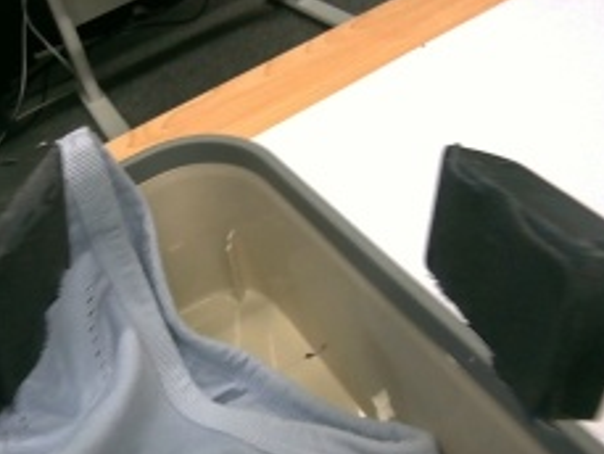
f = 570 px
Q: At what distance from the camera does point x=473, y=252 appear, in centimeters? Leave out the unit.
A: 9.8
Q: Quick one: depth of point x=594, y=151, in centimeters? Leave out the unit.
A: 32.3
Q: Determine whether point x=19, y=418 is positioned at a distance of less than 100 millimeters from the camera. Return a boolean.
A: False
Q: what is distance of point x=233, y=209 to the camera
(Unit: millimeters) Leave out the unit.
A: 239
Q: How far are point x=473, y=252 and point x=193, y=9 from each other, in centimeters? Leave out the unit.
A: 214.8
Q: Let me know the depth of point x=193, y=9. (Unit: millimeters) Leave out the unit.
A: 2043
